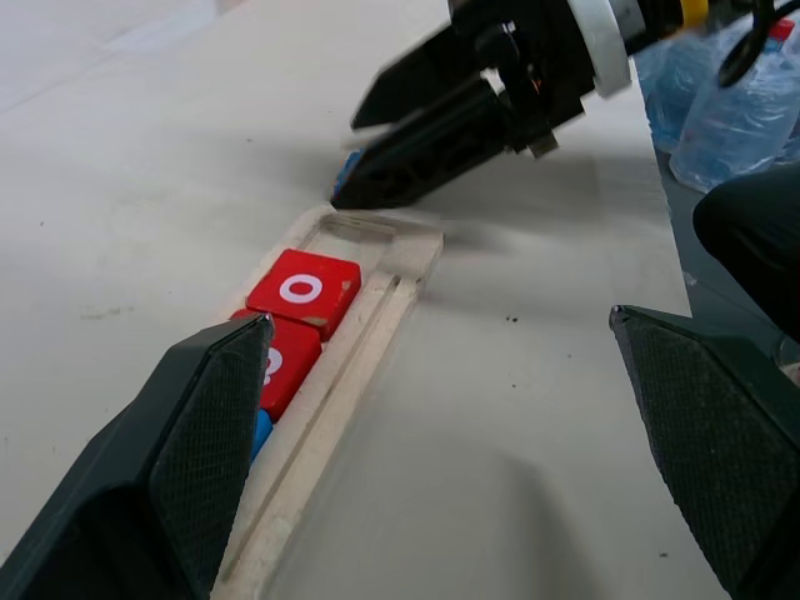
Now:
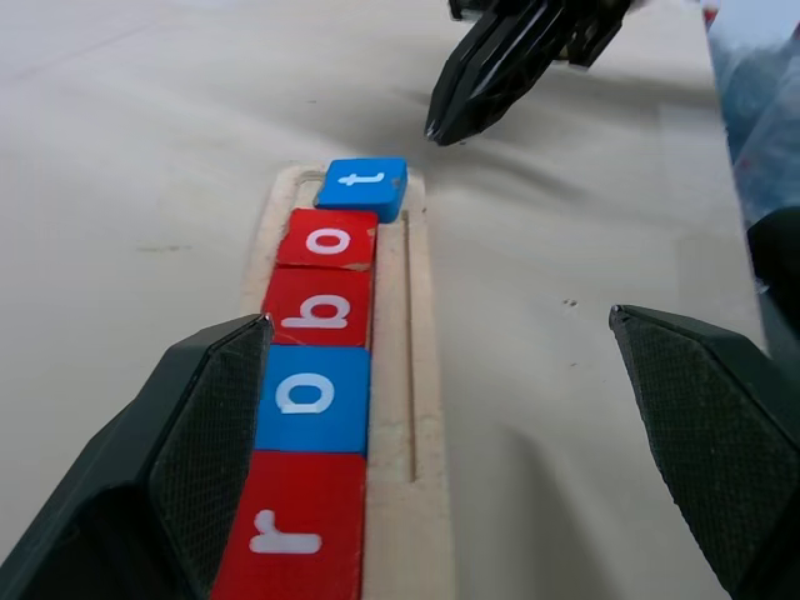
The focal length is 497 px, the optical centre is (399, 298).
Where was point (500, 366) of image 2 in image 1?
[465, 401]
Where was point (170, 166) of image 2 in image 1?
[120, 231]
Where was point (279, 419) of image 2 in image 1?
hidden
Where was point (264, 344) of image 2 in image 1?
on the gripper
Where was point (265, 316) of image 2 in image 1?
on the gripper
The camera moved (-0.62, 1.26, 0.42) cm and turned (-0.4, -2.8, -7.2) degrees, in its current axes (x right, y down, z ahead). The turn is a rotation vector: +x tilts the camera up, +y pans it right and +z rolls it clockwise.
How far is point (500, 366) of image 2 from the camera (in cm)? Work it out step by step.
Same point in image 1: (465, 401)
Lens distortion: small
Without the rotation = (465, 401) rotated by (0.4, 2.8, 7.2) degrees = (476, 407)
Shift in y = 407 - 366 = 41 px
Pixels from centre = 407 - 298 = 109 px
Depth = (focal length × move down - pixels from centre × move ahead) / shift = (497 × 1.26 - 109 × 0.42) / 41 = (626.22 - 45.78) / 41 = 580.44 / 41 = 14.2 cm
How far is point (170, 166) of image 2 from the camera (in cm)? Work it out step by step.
Same point in image 1: (120, 231)
Lens distortion: small
Without the rotation = (120, 231) rotated by (0.4, 2.8, 7.2) degrees = (161, 197)
Shift in y = 197 - 166 = 31 px
Pixels from centre = 197 - 298 = -101 px
Depth = (focal length × move down - pixels from centre × move ahead) / shift = (497 × 1.26 - (-101) × 0.42) / 31 = (626.22 - (-42.42)) / 31 = 668.64 / 31 = 21.6 cm
